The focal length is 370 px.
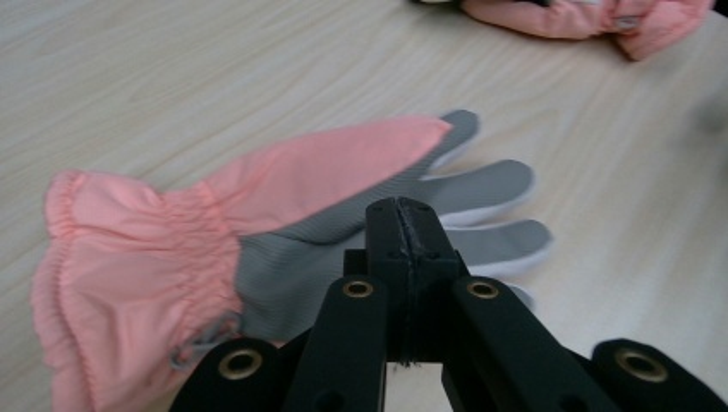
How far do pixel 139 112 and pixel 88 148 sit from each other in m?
0.034

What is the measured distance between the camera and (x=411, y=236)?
0.090m

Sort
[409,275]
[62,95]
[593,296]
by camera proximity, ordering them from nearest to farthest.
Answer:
[409,275]
[593,296]
[62,95]

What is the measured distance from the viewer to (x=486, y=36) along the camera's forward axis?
0.281 metres

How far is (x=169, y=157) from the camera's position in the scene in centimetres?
20.5

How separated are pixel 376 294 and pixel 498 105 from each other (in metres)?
0.216

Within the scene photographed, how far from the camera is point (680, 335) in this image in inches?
7.33

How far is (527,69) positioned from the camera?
269mm

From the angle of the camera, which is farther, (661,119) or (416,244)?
(661,119)

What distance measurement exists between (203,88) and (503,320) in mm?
227

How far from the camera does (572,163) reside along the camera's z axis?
0.231 meters

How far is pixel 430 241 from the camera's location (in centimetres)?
8.7

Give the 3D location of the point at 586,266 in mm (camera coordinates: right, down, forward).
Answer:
(119, 33, 199)

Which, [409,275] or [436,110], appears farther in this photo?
[436,110]

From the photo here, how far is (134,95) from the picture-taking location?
8.76 inches

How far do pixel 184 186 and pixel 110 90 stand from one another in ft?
0.281

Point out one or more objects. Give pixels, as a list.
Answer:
- grey palm [297,272]

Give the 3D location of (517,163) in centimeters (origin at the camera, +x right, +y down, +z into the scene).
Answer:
(7.8, -2.1, 18.8)
